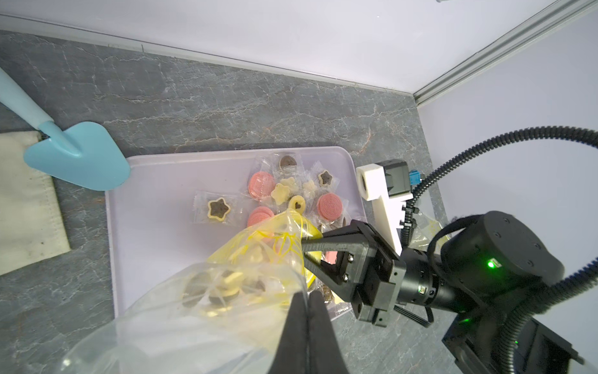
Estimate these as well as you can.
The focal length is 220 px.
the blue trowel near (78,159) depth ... 244 millimeters
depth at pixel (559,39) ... 414 millimeters
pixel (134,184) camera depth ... 267 millimeters
